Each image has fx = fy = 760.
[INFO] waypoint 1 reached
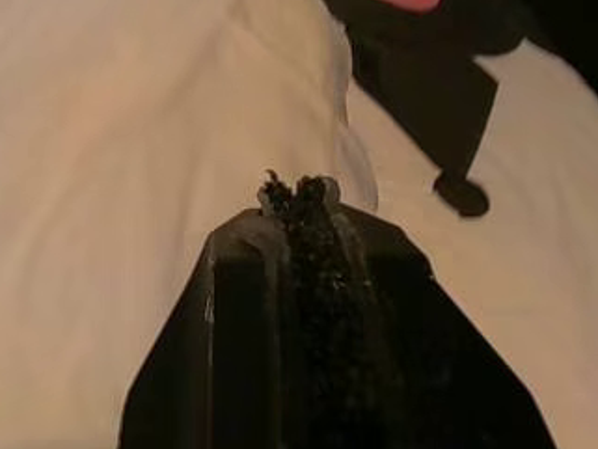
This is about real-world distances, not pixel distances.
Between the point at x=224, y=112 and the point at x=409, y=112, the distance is 5 in.
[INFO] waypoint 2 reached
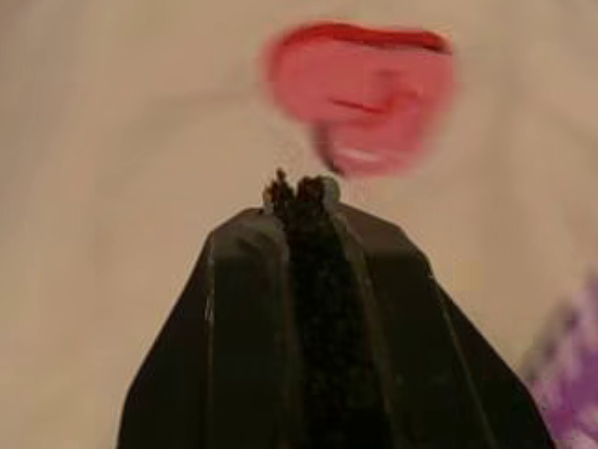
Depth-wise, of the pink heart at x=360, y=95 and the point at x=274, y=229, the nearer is the point at x=274, y=229.
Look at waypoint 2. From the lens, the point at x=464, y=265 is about 10 in away.
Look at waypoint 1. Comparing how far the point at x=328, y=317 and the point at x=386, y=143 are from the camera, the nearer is the point at x=328, y=317.
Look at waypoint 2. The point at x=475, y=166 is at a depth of 10 in.
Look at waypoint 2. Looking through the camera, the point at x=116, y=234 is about 10 in away.
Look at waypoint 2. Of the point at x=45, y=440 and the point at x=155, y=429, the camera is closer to the point at x=155, y=429.
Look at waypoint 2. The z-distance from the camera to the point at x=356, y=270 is 3 in.
